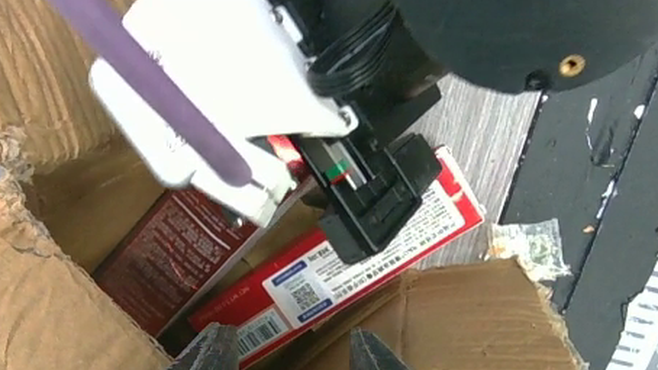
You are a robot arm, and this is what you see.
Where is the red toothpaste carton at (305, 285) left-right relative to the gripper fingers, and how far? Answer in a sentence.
The TCP must translate sideways to align with the red toothpaste carton at (305, 285), by 5 mm right.
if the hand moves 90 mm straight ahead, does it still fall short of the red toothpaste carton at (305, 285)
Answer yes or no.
Yes
